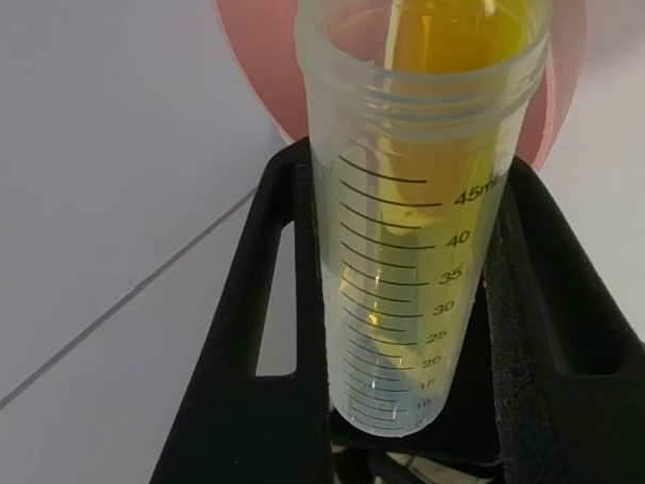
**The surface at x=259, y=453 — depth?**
about 73 millimetres

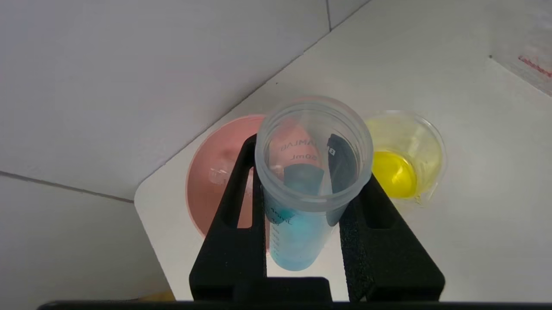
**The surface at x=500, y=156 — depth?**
about 302 millimetres

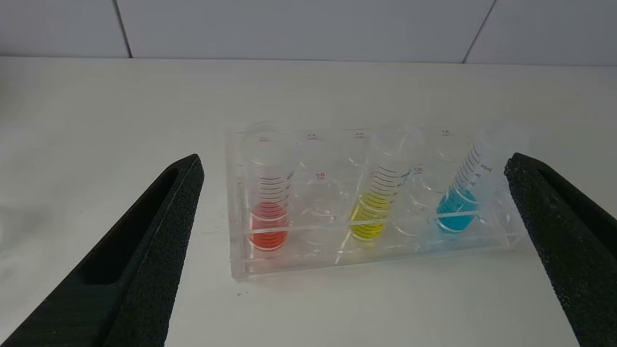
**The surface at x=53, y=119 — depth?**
about 361 millimetres

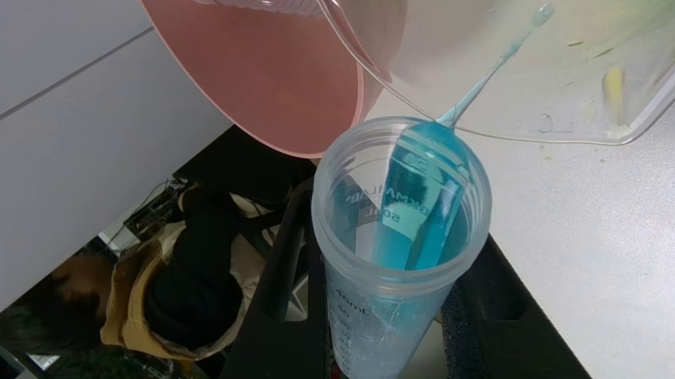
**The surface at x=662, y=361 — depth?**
about 259 millimetres

